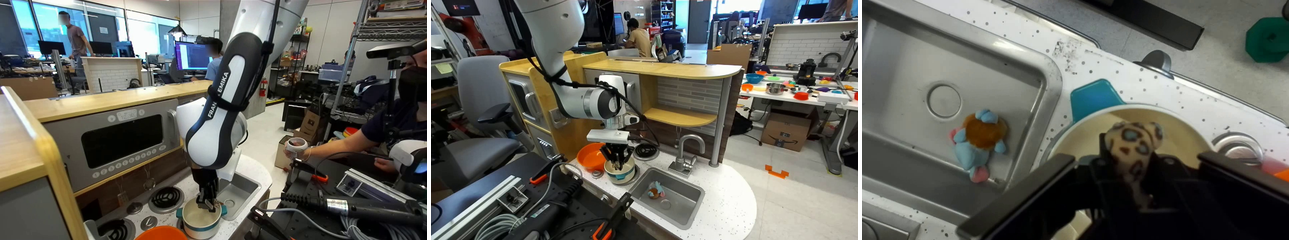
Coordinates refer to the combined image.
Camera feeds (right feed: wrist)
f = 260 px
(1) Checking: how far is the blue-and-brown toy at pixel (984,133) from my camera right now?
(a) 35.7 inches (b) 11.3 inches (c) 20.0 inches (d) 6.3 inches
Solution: (b) 11.3 inches
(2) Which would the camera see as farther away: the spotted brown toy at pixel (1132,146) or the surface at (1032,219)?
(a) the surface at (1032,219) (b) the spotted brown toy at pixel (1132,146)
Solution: (b) the spotted brown toy at pixel (1132,146)
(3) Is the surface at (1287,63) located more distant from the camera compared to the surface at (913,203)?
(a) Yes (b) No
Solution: (a) Yes
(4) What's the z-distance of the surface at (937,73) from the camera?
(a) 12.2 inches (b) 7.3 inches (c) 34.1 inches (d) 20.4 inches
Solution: (a) 12.2 inches
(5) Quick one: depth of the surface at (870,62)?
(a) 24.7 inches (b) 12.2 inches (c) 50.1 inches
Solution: (b) 12.2 inches
